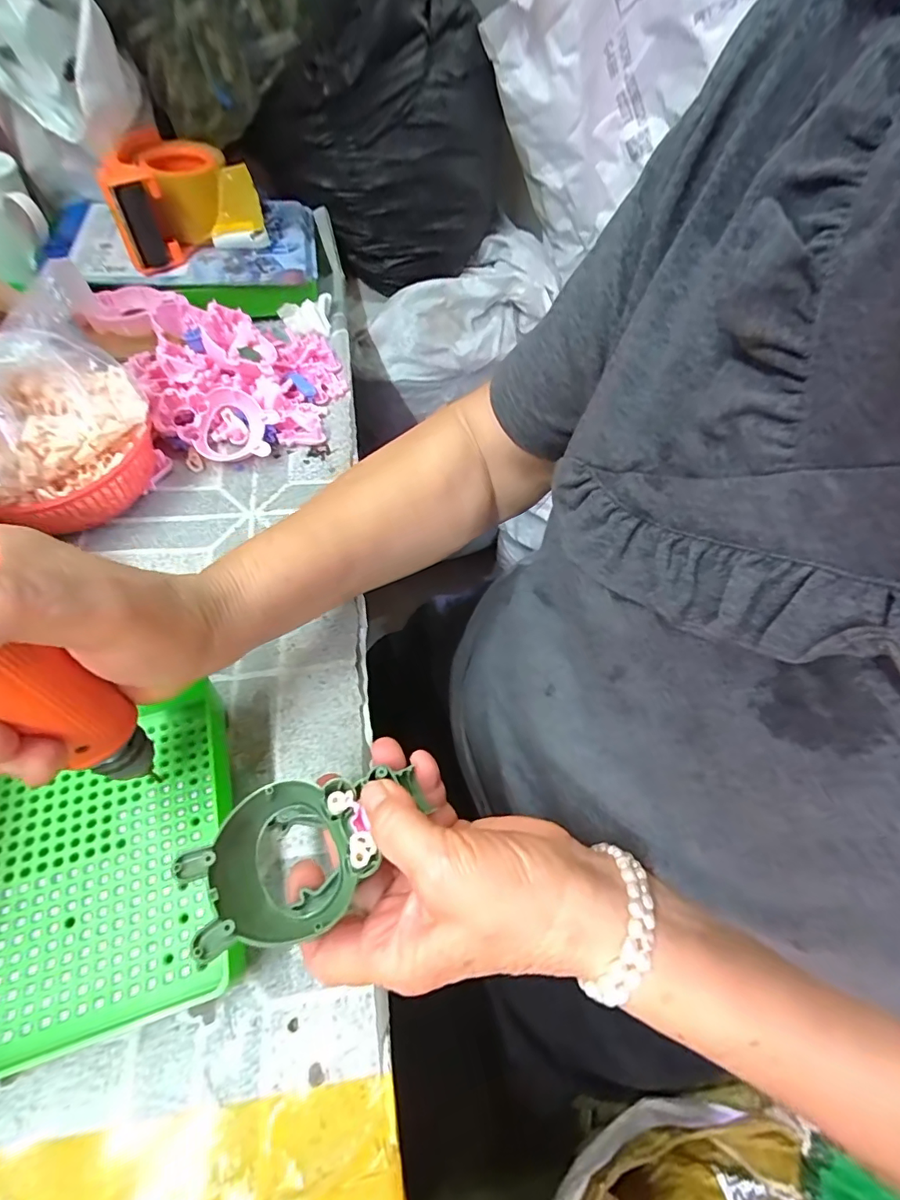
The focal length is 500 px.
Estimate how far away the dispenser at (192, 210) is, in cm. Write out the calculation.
Endpoints: (109, 210), (248, 170)
Physical size ≈ 13.7 cm
Apparent size = √((248 - 109)² + (210 - 170)²) = 145 px
Depth = focal length · physical size / apparent size = 500 · 13.7 / 145 = 47.2 cm
